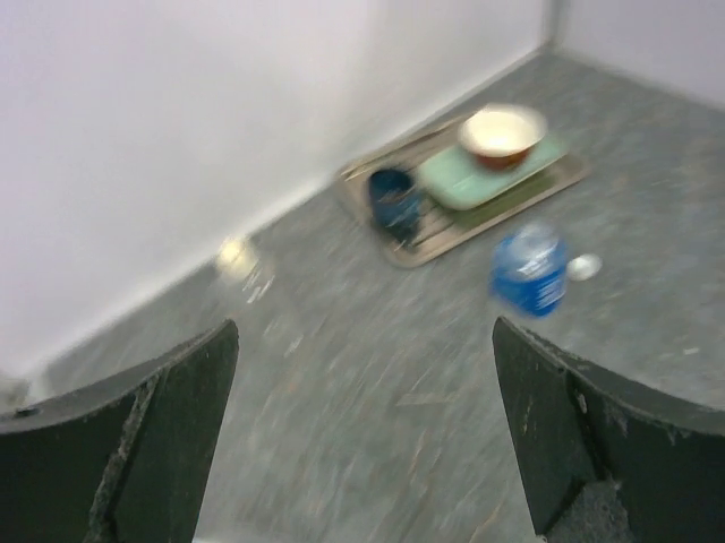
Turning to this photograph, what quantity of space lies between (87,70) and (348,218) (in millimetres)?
387

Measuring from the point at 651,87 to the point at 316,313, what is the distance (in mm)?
745

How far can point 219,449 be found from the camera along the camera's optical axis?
0.52 m

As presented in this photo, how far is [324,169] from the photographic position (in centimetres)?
78.4

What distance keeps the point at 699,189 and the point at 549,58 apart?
17.20 inches

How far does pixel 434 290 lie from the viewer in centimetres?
61.0

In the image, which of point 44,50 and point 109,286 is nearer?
point 44,50

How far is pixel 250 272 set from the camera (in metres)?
0.46

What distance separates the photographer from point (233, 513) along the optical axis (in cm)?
47.4

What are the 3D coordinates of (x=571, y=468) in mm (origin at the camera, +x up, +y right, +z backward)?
(-42, 43, -94)

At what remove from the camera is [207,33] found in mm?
539

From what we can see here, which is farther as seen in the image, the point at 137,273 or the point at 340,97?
the point at 340,97

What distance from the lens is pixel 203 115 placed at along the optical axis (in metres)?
0.59

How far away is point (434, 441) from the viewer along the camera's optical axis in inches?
19.27

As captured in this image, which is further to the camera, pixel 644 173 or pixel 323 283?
pixel 644 173

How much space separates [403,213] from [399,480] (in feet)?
1.18

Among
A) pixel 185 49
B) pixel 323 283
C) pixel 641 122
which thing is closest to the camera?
pixel 185 49

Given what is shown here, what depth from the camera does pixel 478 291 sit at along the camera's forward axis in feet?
1.96

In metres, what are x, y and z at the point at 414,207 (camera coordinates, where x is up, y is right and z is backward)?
(0.097, 0.067, -0.655)

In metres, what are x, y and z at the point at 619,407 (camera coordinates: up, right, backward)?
(-0.023, 0.043, -0.076)

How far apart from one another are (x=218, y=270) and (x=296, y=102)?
0.936 feet

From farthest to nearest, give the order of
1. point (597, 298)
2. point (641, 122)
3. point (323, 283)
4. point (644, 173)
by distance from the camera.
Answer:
point (641, 122)
point (644, 173)
point (323, 283)
point (597, 298)

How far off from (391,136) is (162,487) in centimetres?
81.0
